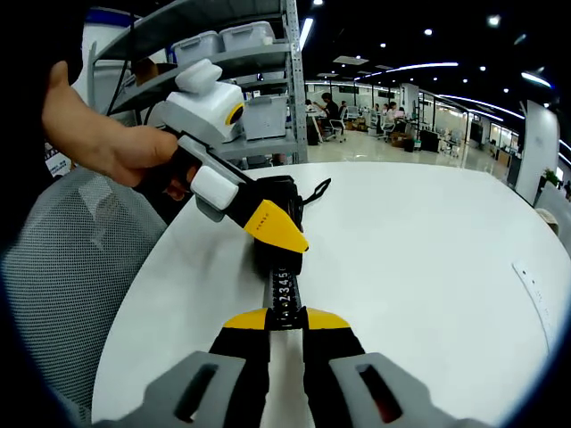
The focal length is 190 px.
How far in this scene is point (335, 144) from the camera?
3.881 m

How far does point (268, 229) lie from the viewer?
152 millimetres

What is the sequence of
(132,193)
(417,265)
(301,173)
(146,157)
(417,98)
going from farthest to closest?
(417,98), (301,173), (132,193), (417,265), (146,157)

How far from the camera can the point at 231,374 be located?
0.047 m

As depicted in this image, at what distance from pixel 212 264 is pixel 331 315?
0.168 meters

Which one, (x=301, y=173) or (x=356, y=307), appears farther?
(x=301, y=173)

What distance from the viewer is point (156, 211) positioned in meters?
0.288

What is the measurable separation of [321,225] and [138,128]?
0.829ft

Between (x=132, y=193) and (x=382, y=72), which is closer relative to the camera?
(x=132, y=193)

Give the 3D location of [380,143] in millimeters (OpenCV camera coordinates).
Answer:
(2321, -1966, 4069)

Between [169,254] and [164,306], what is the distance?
0.091 m

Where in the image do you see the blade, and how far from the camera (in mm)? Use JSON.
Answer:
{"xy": [283, 287], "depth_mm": 136}

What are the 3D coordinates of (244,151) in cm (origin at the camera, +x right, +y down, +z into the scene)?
(-22.9, -35.9, 90.3)

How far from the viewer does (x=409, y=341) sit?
0.113 metres

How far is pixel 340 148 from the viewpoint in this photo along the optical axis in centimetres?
361.8

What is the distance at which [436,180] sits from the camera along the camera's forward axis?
0.381m

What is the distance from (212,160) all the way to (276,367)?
175 mm

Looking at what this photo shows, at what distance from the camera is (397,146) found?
378.6 cm
